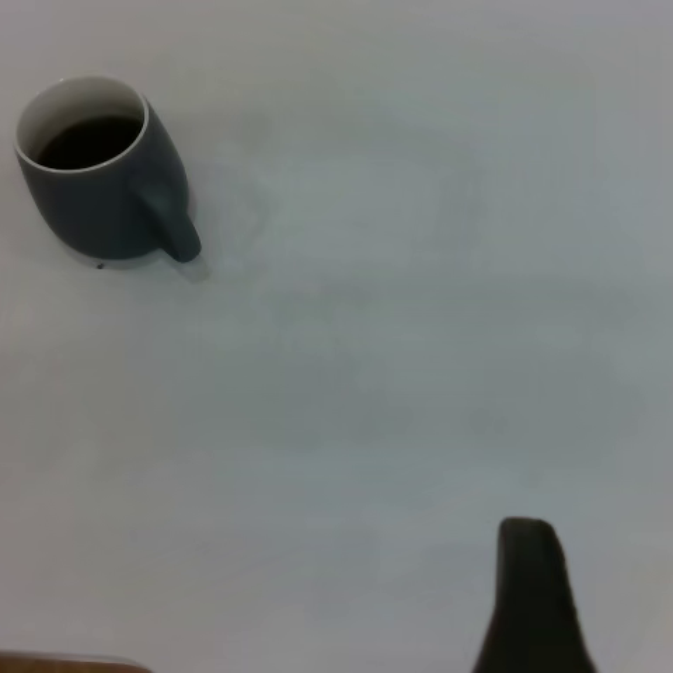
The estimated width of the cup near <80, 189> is 9.0 cm.
